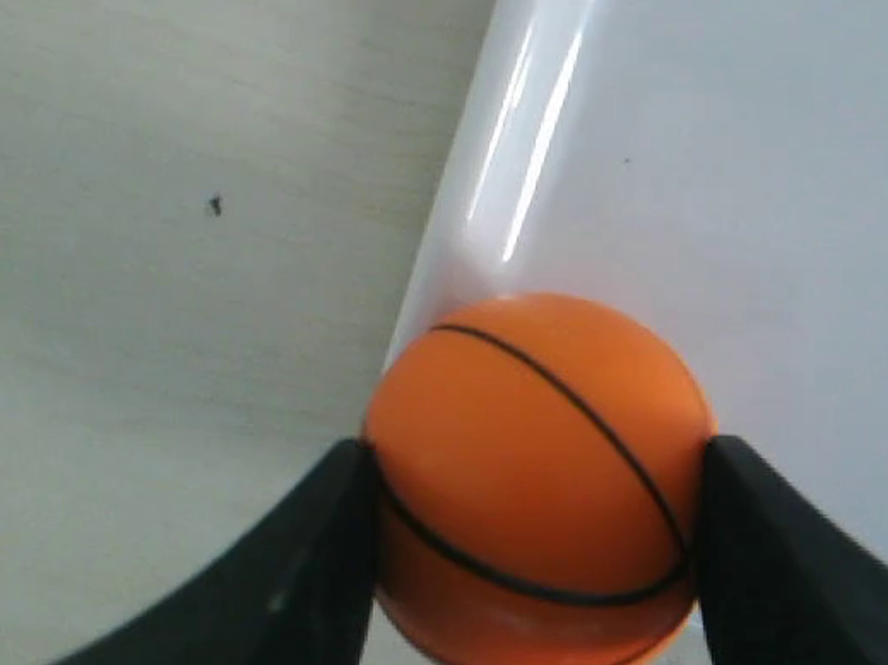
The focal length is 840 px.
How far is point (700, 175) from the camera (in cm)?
15.2
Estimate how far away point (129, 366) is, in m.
0.160
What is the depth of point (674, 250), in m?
0.155
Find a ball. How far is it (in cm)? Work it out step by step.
Position in the image: (538, 486)
Edge pixels: (382, 474), (695, 514)
Size in the image = sqrt((695 - 382)^2 + (514 - 474)^2) = 316 px
Physical size ≈ 4.2 cm
Distance from the camera = focal length * physical size / size in the image = 840 * 4.2 / 316 = 11.2 cm
